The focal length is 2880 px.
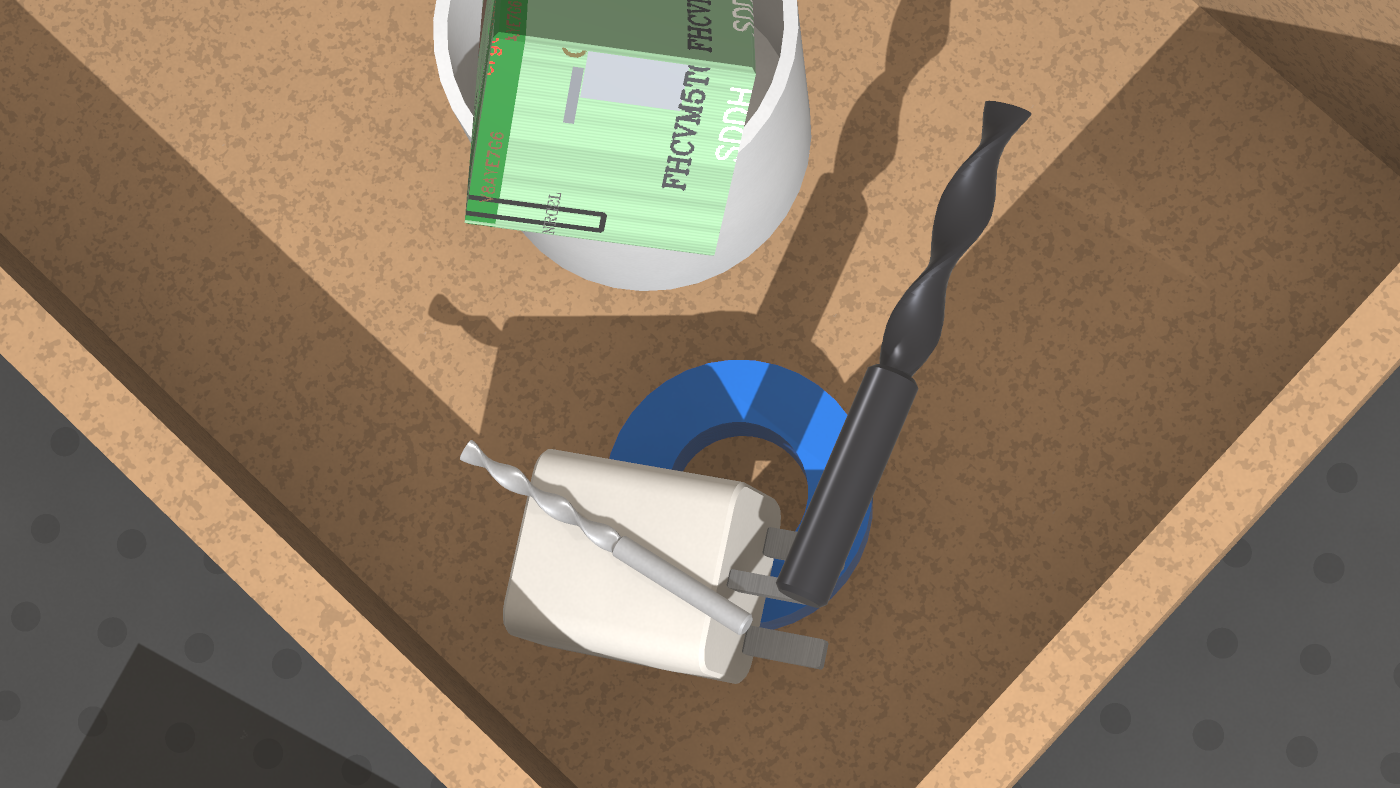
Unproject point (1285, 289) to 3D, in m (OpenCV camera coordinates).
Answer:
(0.137, -0.024, 0.673)

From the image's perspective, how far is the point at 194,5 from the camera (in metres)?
0.705

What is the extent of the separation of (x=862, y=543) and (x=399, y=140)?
0.494 feet

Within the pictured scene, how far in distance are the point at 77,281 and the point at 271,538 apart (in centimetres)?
16.0

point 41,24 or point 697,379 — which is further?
point 41,24

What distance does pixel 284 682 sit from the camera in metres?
0.676

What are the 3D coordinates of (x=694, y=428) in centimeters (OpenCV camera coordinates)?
(-0.1, 0.8, 65.8)

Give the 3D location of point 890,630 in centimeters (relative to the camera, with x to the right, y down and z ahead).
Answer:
(4.4, 5.5, 66.5)

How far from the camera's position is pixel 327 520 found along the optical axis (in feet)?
2.228

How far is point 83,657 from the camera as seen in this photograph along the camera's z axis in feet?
2.232

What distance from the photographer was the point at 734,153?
1.634 feet

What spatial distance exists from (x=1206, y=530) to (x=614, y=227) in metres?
0.130

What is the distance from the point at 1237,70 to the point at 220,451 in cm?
25.5

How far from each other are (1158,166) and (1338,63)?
0.053 metres

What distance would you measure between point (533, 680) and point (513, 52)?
0.731ft

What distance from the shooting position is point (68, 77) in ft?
2.310

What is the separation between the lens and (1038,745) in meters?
0.542

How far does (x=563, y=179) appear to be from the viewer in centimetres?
50.2

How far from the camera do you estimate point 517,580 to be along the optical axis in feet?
2.038
